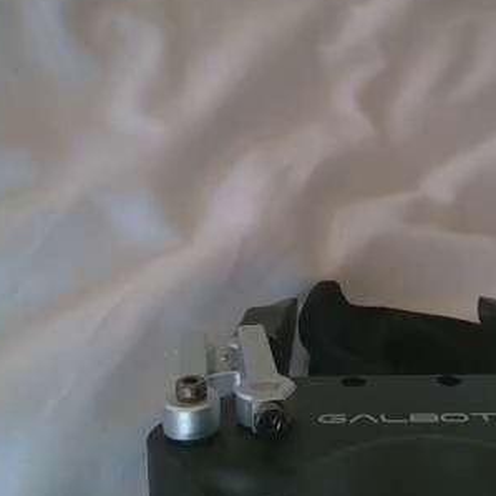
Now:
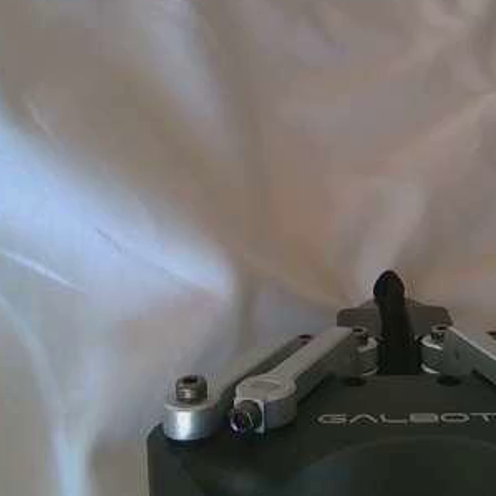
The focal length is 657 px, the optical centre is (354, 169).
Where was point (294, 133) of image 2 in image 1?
out of view
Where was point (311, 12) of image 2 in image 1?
out of view
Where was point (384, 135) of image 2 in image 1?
out of view
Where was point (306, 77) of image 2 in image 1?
out of view
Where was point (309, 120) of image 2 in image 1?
out of view
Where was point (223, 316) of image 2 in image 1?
out of view
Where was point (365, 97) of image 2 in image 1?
out of view
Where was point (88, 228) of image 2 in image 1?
out of view
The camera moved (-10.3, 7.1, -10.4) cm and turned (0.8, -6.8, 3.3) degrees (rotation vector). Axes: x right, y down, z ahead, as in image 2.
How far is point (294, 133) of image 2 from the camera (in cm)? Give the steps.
Match in image 1: out of view, so can't triangulate
Estimated depth ≈ 25.5 cm
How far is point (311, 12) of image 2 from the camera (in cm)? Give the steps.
Match in image 1: out of view, so can't triangulate
Estimated depth ≈ 30.4 cm
